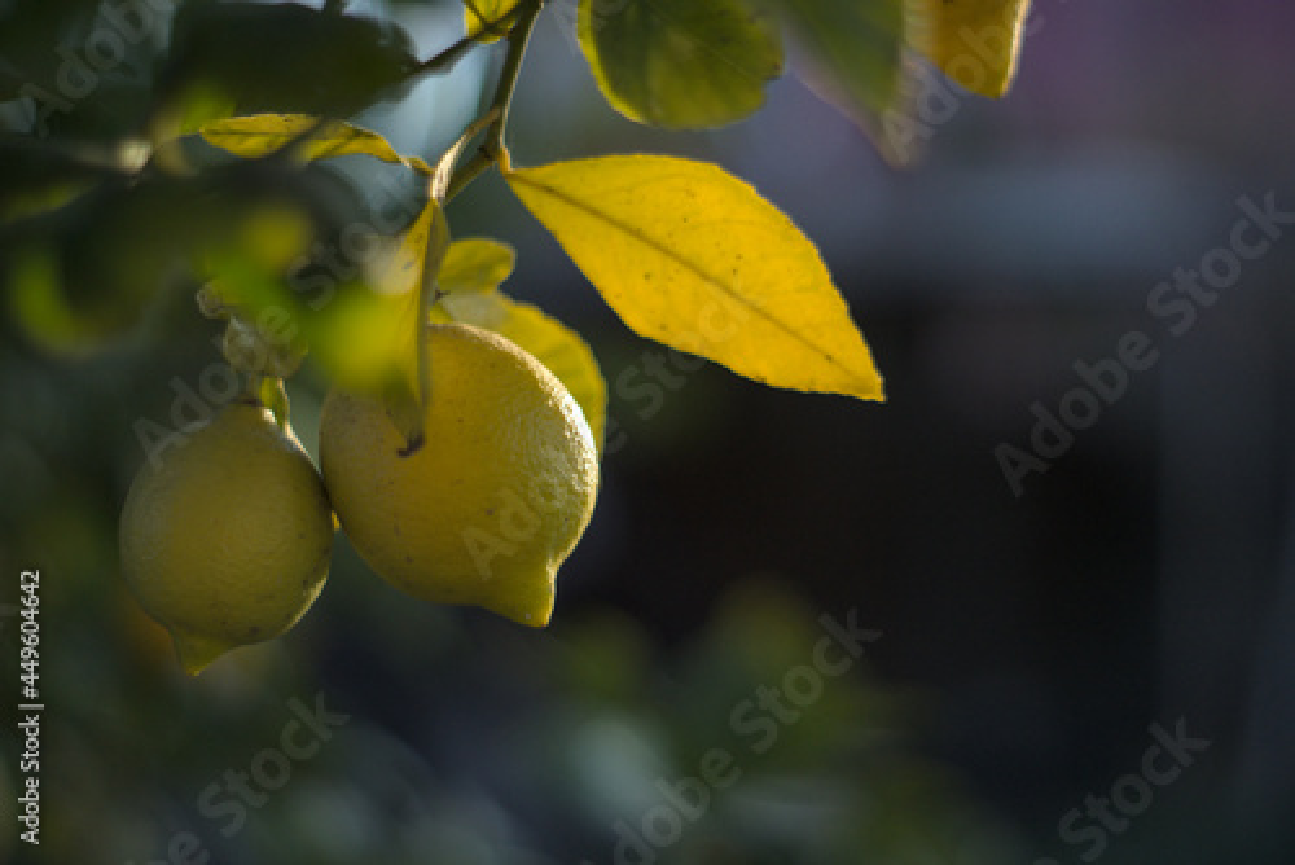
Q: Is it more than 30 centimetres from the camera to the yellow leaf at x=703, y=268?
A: yes
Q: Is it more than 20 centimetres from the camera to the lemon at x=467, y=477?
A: yes
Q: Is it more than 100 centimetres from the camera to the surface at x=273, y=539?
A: no
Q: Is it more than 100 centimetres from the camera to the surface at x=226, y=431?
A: no
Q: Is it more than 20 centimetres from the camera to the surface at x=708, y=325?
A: yes
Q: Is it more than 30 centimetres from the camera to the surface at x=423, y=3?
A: yes
